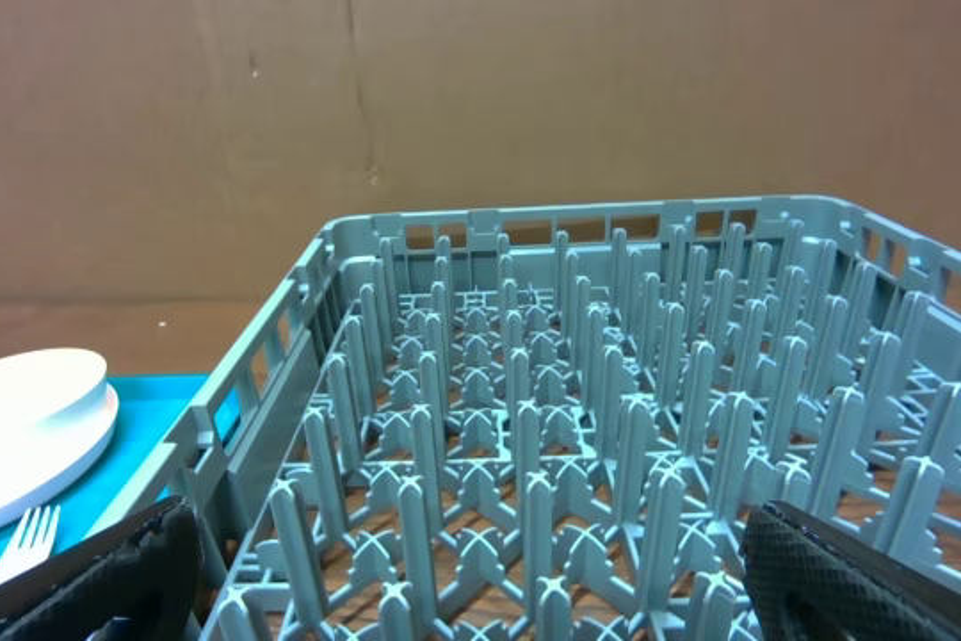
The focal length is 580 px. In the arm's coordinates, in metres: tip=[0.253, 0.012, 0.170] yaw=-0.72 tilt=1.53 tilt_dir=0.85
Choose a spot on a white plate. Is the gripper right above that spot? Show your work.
White plate: at (8, 424)
Going straight down, the gripper lands: below the picture
Gap right in the picture ≈ -0.302 m
Gap up in the picture ≈ 0.220 m
Picture right, in the arm's axes = (cos(yaw), sin(yaw)) = (cos(-0.72), sin(-0.72)) = (0.752, -0.659)
Picture up, in the arm's axes = (-sin(yaw), cos(yaw)) = (0.659, 0.752)
Move = gap right * picture right + gap up * picture up = -0.302 * (0.752, -0.659) + 0.220 * (0.659, 0.752) = (-0.082, 0.364) m
New position = tip + move = (0.253, 0.012) + (-0.082, 0.364) = (0.171, 0.376) m
Length of the move = sqrt((-0.082)^2 + 0.364^2) = 0.373 m
Lined up (within 0.02 m)? 0.373 >= 0.02, so no
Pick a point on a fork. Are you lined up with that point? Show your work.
Fork: at (27, 551)
Going straight down, the gripper lands: below the picture
Gap right in the picture ≈ -0.258 m
Gap up in the picture ≈ 0.154 m
Picture right, in the arm's axes = (cos(yaw), sin(yaw)) = (cos(-0.72), sin(-0.72)) = (0.752, -0.659)
Picture up, in the arm's axes = (-sin(yaw), cos(yaw)) = (0.659, 0.752)
Move = gap right * picture right + gap up * picture up = -0.258 * (0.752, -0.659) + 0.154 * (0.659, 0.752) = (-0.093, 0.286) m
New position = tip + move = (0.253, 0.012) + (-0.093, 0.286) = (0.160, 0.298) m
Length of the move = sqrt((-0.093)^2 + 0.286^2) = 0.301 m
Lined up (within 0.02 m)? 0.301 >= 0.02, so no
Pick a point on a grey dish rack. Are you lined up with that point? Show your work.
Grey dish rack: at (474, 385)
Going straight down, the gripper lands: below the picture
Gap right in the picture ≈ -0.008 m
Gap up in the picture ≈ 0.291 m
Picture right, in the arm's axes = (cos(yaw), sin(yaw)) = (cos(-0.72), sin(-0.72)) = (0.752, -0.659)
Picture up, in the arm's axes = (-sin(yaw), cos(yaw)) = (0.659, 0.752)
Move = gap right * picture right + gap up * picture up = -0.008 * (0.752, -0.659) + 0.291 * (0.659, 0.752) = (0.186, 0.224) m
New position = tip + move = (0.253, 0.012) + (0.186, 0.224) = (0.439, 0.236) m
Length of the move = sqrt(0.186^2 + 0.224^2) = 0.291 m
Lined up (within 0.02 m)? 0.291 >= 0.02, so no
